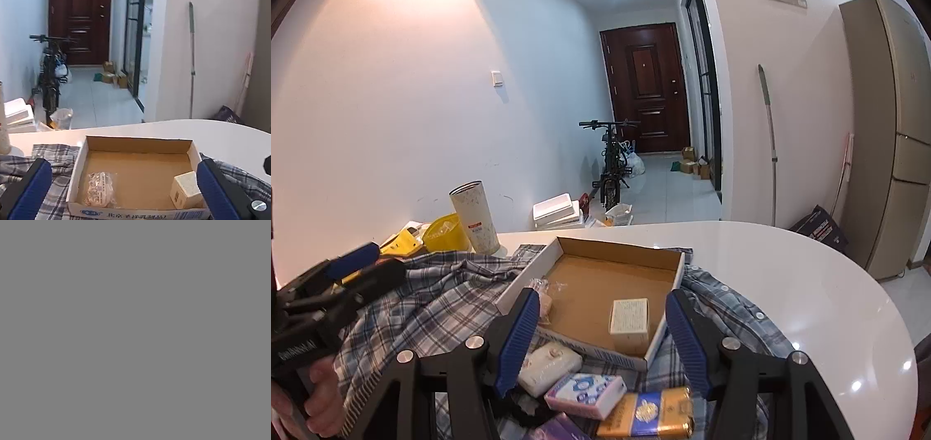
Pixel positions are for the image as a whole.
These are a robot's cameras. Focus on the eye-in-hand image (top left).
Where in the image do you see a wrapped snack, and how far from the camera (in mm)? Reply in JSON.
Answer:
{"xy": [101, 189], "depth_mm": 320}

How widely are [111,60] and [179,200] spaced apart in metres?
3.832

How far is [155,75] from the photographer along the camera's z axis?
173.7 cm

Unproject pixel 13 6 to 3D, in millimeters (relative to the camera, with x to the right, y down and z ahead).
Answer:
(-1117, -957, 1588)

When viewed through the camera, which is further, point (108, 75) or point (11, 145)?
point (108, 75)

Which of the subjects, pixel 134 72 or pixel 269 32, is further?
pixel 134 72

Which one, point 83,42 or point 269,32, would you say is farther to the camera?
point 83,42

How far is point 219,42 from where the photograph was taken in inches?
64.78

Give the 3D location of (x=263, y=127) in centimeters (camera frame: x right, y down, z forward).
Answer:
(116.6, 16.8, 170.7)

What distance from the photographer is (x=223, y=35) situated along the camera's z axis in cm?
162.5

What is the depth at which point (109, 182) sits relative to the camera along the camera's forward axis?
0.333m

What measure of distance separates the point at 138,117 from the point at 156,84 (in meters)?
0.702

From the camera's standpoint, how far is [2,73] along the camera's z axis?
1.473 m

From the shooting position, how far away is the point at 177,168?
17.20 inches

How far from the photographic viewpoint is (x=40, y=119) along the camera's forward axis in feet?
6.553

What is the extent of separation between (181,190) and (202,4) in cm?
155.3

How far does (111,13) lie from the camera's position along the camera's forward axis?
3.767 metres

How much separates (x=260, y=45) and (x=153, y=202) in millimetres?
1874
